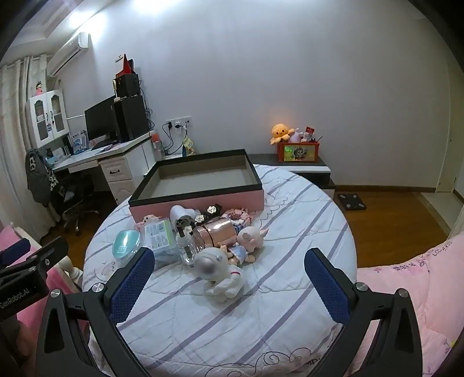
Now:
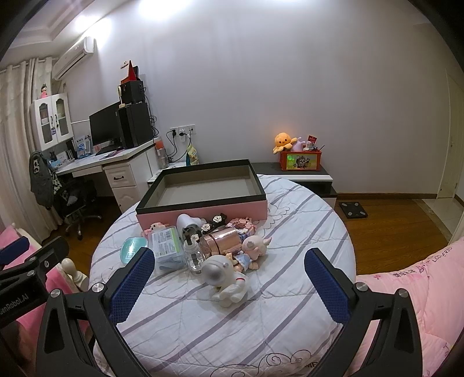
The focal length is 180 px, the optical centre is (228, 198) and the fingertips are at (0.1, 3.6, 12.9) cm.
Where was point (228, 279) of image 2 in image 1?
[222, 273]
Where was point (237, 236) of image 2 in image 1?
[232, 228]
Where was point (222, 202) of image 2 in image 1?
[217, 193]
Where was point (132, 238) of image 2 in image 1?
[125, 231]
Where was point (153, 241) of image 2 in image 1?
[146, 234]
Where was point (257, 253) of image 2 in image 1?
[253, 245]
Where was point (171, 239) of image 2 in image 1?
[164, 231]
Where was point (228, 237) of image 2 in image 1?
[223, 229]
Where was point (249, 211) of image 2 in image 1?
[245, 201]
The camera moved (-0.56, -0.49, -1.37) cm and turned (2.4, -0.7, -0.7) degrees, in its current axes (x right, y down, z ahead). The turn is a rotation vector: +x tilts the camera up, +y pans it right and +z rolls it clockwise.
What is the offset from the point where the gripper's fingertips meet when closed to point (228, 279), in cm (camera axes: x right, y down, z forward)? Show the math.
Same point in image 1: (222, 273)
Lens distortion: small
Without the rotation = (222, 273) rotated by (-2.4, 0.7, 0.7) degrees = (223, 282)
Disparity in x = 223 - 228 = -5 px, too small to triangulate
Depth ≈ 21.3 cm
Right of the camera ≈ -0.1 cm
Down from the camera ≈ 10.3 cm
From the fingertips = (right, down, depth) - fingertips = (-0.1, 10.3, 21.3) - (0.1, 3.6, 12.9) = (-0.2, 6.7, 8.4) cm
Between the fingers? no
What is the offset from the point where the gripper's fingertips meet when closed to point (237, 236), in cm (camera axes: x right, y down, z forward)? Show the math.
Same point in image 1: (232, 228)
Lens distortion: small
Without the rotation = (232, 228) rotated by (-2.4, 0.7, 0.7) degrees = (234, 236)
Disparity in x = 234 - 237 = -3 px, too small to triangulate
Depth ≈ 27.3 cm
Right of the camera = (x - centre x) × depth / focal length = (237 - 228) × 27.3 / 180 = 1.4 cm
Down from the camera = (y - centre y) × depth / focal length = (236 - 198) × 27.3 / 180 = 5.8 cm
From the fingertips = (right, down, depth) - fingertips = (1.4, 5.8, 27.3) - (0.1, 3.6, 12.9) = (1.3, 2.2, 14.4) cm
Between the fingers? no
